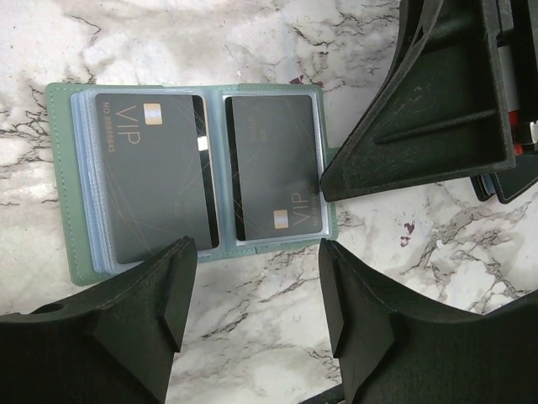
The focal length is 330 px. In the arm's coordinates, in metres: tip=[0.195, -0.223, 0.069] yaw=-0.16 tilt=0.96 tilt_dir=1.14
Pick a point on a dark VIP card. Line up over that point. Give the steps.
Dark VIP card: pixel (271, 134)
Where the gripper would land: (230, 241)
Gap right in the image ~ 0.022 m
Gap up in the image ~ 0.063 m
Image right, in the arm's axes = (cos(yaw), sin(yaw)) = (cos(-0.16), sin(-0.16)) = (0.987, -0.159)
Image up, in the arm's axes = (-sin(yaw), cos(yaw)) = (0.159, 0.987)
Move = gap right * image right + gap up * image up = 0.022 * (0.987, -0.159) + 0.063 * (0.159, 0.987) = (0.032, 0.059) m
Target = tip + move = (0.195, -0.223) + (0.032, 0.059) = (0.227, -0.164) m
Distance to move = sqrt(0.032**2 + 0.059**2) = 0.067 m
Already lined up (within 0.02 m)? 0.067 >= 0.02, so no
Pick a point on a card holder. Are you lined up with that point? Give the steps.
Card holder: pixel (94, 205)
Where the gripper would land: (230, 241)
Gap right in the image ~ -0.071 m
Gap up in the image ~ 0.020 m
Image right, in the arm's axes = (cos(yaw), sin(yaw)) = (cos(-0.16), sin(-0.16)) = (0.987, -0.159)
Image up, in the arm's axes = (-sin(yaw), cos(yaw)) = (0.159, 0.987)
Move = gap right * image right + gap up * image up = -0.071 * (0.987, -0.159) + 0.020 * (0.159, 0.987) = (-0.067, 0.031) m
Target = tip + move = (0.195, -0.223) + (-0.067, 0.031) = (0.128, -0.192) m
Distance to move = sqrt((-0.067)**2 + 0.031**2) = 0.074 m
Lined up (within 0.02 m)? 0.074 >= 0.02, so no
